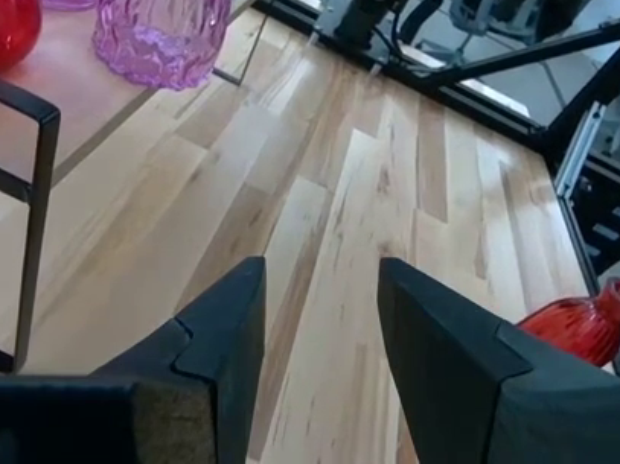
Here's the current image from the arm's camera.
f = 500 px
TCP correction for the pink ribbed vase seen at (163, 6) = Left 8 cm, up 6 cm.
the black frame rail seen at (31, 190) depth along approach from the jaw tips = 8 cm.
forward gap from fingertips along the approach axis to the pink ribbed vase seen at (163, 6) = 19 cm.
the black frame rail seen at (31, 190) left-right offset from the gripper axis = Left 11 cm.
